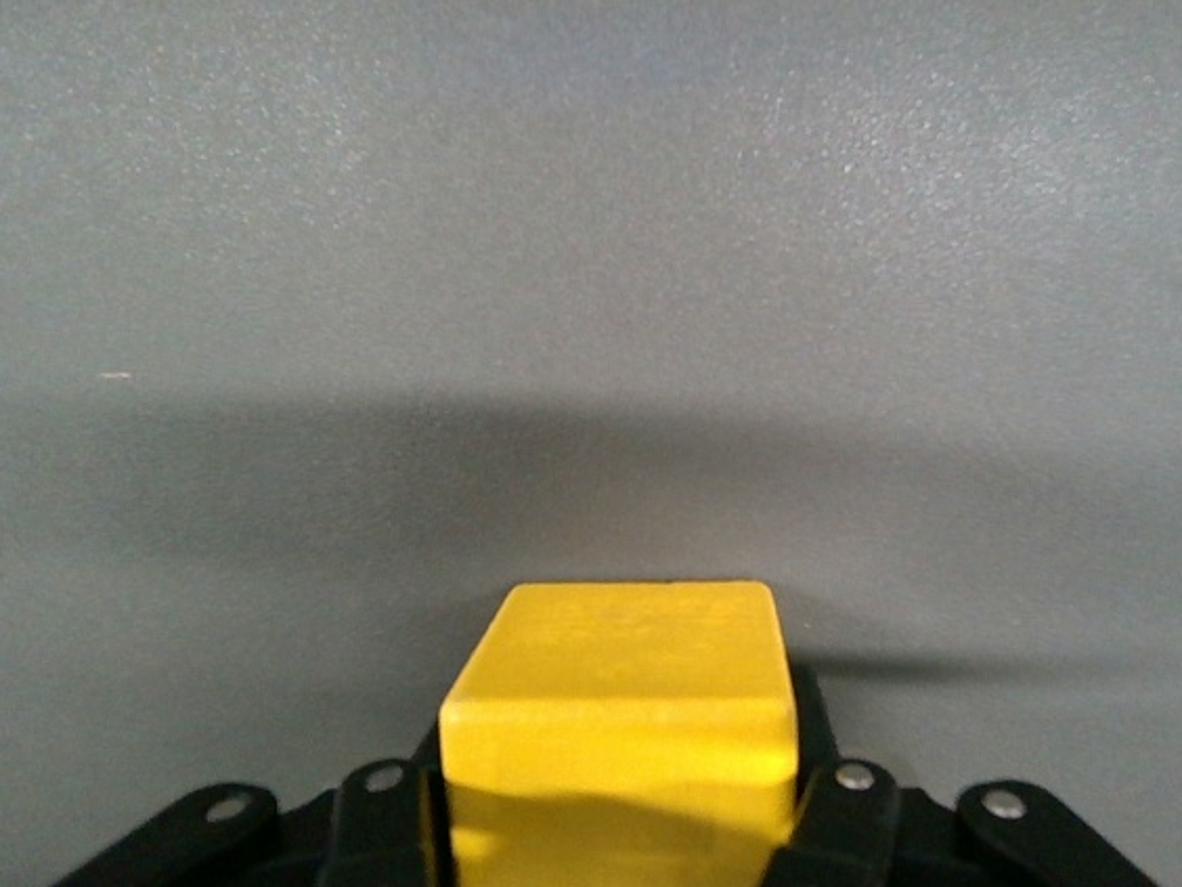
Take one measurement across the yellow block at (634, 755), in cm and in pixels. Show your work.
Physical size ≈ 4.6 cm
Opposite edges: (443, 755), (795, 755)
Size in pixels = 795 - 443 = 352 px
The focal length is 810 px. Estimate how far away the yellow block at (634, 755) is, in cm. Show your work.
Depth = focal length * physical size / size in pixels = 810 * 4.6 / 352 = 10.6 cm
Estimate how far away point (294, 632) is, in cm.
15.9
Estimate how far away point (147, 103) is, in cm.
14.5
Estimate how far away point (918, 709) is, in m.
0.16
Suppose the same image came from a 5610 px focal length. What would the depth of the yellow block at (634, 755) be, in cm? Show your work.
Depth = focal length * physical size / size in pixels = 5610 * 4.6 / 352 = 73.3 cm
